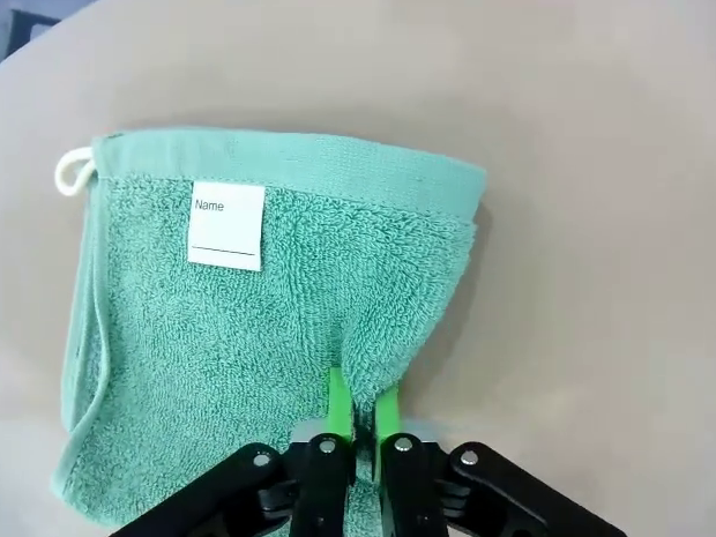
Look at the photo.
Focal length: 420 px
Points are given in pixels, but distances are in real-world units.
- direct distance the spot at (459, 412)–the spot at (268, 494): 3.7 inches
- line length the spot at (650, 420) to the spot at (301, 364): 5.9 inches
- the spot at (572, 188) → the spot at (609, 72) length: 2.1 inches
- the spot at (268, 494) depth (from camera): 3.4 inches
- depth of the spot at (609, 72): 5.2 inches
